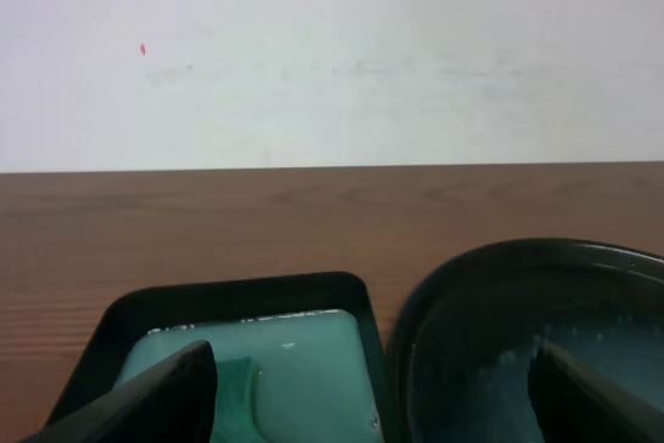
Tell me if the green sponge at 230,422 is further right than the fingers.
No

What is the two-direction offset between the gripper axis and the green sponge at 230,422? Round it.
8 centimeters left, 13 centimeters down

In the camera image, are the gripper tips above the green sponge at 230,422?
Yes

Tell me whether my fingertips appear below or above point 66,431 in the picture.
Above

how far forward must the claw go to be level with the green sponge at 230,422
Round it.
8 centimeters

